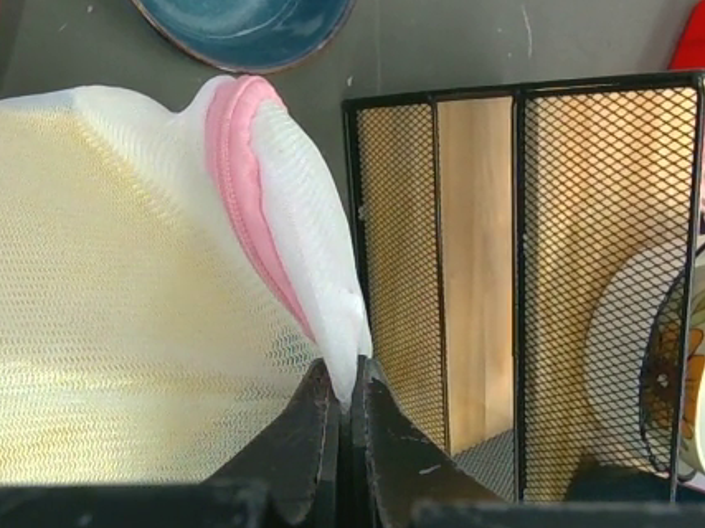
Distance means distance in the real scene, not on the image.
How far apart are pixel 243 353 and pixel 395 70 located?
34.0cm

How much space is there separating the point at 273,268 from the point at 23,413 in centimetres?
7.3

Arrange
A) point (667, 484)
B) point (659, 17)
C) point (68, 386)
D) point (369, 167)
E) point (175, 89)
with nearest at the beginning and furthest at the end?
point (68, 386) → point (667, 484) → point (175, 89) → point (369, 167) → point (659, 17)

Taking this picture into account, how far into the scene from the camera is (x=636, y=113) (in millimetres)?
269

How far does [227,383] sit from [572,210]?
0.719 feet

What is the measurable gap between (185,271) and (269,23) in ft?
0.812

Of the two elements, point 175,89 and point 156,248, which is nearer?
point 156,248

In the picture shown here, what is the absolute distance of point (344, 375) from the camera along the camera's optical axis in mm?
130

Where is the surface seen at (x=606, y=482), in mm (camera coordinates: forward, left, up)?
(361, -144, -124)

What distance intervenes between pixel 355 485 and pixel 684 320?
0.803 ft

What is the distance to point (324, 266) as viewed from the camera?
14.6 cm

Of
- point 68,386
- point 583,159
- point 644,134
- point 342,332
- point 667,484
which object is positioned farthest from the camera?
point 667,484

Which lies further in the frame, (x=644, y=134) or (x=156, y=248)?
(x=644, y=134)

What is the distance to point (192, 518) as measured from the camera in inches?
1.28

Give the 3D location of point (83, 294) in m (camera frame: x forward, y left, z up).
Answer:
(0.170, 0.072, -0.008)

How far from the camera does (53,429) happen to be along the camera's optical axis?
6.30 inches

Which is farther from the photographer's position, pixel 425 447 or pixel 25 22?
pixel 25 22

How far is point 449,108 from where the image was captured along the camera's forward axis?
372 mm

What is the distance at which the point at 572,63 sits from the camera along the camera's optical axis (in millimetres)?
569

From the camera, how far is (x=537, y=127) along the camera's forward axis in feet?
1.022

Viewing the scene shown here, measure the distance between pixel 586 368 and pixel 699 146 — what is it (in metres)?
0.152

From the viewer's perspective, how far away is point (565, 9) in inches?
21.82

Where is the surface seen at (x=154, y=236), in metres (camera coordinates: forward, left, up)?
(0.174, 0.054, 0.007)
